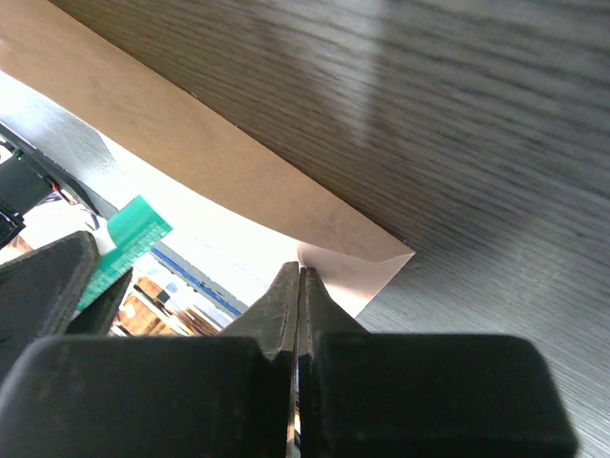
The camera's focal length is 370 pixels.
1. Which is nearer in depth, the point at (124, 349) or the point at (235, 165)? Answer in a sentence.
Looking at the point at (124, 349) and the point at (235, 165), what sits nearer the lens is the point at (124, 349).
2. Depth to the point at (352, 105), please. Answer in a sentence.
As far as I can tell, the point at (352, 105) is 69 millimetres from the camera.
3. Answer this for the image: the point at (249, 197) closer to the camera than the point at (241, 264)? Return a boolean.
true
4. What depth would a depth sensor at the camera report for the point at (264, 254)? Answer in a sentence.
The z-distance from the camera to the point at (264, 254) is 155 millimetres.
5. How far does the point at (235, 165) sit from the point at (124, 349)? Answer in a sentence.
The point at (124, 349) and the point at (235, 165) sit about 68 millimetres from each other.
6. I want to know how far the point at (438, 148) is from the camera. Answer in a sentence.
Seen from the camera, the point at (438, 148) lies at a depth of 64 millimetres.
